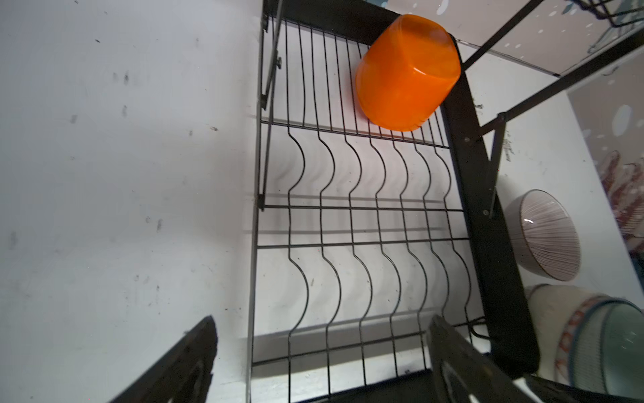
The displacement from the fingertips to the orange bowl located at column 408, row 73 in the end-effector frame is 9.6 centimeters right, 8.9 centimeters up and 20.8 centimeters forward.
Along the camera's viewing axis, the dish rack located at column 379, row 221 is 27.5 centimeters out.
With the gripper as reference, the brown-striped bowl located at column 544, row 238 sits to the right.
The lateral move that lines the hand up with the dish rack is 7.4 centimeters right.
The fingertips would draw even with the brown-striped bowl located at column 544, row 238 after a forward move of 21.2 centimeters.
